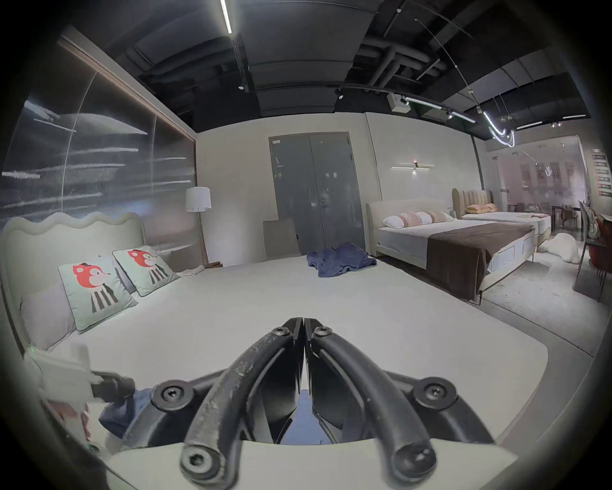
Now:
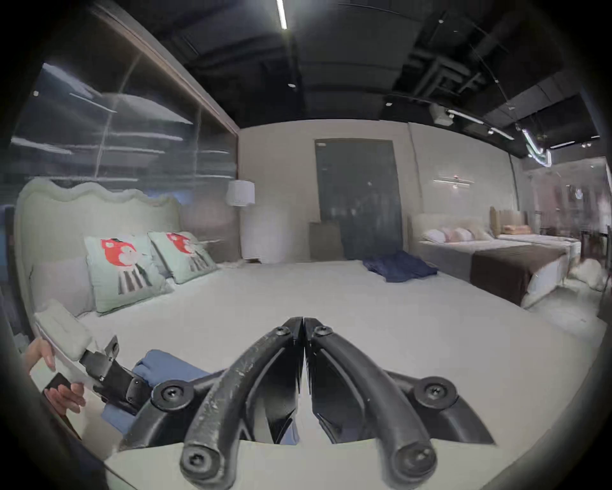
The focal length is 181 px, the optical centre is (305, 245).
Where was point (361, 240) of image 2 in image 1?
[322, 232]
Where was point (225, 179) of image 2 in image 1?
[184, 185]
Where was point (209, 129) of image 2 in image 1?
[165, 138]
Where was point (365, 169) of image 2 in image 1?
[320, 162]
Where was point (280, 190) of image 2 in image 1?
[238, 191]
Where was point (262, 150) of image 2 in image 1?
[219, 152]
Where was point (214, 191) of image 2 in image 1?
[174, 197]
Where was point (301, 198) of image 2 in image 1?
[259, 197]
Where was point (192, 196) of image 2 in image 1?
[152, 208]
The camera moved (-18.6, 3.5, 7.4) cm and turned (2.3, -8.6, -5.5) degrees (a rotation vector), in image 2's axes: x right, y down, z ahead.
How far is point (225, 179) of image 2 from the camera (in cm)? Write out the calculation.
In image 1: (184, 185)
Lens distortion: too large to triangulate
Depth by eye ≈ 253.7 cm
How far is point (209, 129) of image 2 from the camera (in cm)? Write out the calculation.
In image 1: (165, 138)
Lens distortion: too large to triangulate
Depth by eye ≈ 198.5 cm
